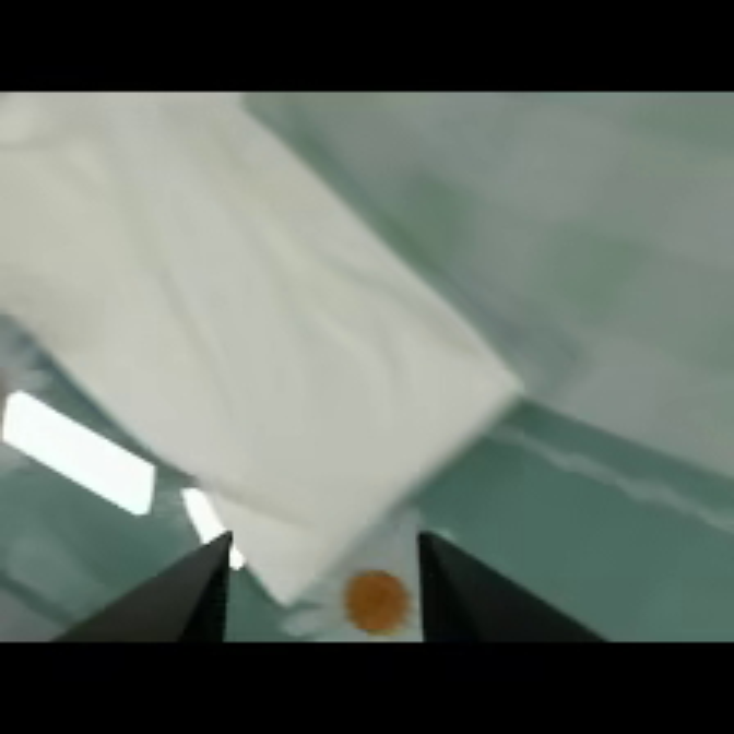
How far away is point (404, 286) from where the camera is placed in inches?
13.84

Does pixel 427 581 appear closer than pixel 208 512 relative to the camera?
Yes

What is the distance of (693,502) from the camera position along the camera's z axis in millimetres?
320

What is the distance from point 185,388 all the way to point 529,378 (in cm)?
18.9

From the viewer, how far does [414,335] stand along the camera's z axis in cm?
35.5

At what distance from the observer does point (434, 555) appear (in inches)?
7.03

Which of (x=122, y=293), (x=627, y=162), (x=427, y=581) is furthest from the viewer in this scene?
(x=122, y=293)

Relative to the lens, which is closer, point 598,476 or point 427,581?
point 427,581

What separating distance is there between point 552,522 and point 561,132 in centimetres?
17.2

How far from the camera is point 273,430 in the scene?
39.8 centimetres

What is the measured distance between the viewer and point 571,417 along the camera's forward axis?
0.33m

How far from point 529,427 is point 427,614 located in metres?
0.18

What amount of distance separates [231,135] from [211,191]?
0.03m

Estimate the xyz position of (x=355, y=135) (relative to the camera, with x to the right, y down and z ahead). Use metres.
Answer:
(0.017, -0.126, 0.349)

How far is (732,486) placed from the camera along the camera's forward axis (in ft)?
1.02

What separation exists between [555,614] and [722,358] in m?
0.20

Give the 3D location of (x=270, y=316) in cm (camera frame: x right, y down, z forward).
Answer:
(-2.5, -4.7, 38.8)

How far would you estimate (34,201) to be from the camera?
43.6 cm

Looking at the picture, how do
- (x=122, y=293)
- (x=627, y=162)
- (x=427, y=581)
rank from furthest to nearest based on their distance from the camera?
(x=122, y=293)
(x=627, y=162)
(x=427, y=581)

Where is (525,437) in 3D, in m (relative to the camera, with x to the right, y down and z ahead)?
(0.095, 0.014, 0.346)

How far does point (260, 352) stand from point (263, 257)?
50 mm

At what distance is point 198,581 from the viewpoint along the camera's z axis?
6.25 inches

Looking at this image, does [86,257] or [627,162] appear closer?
[627,162]
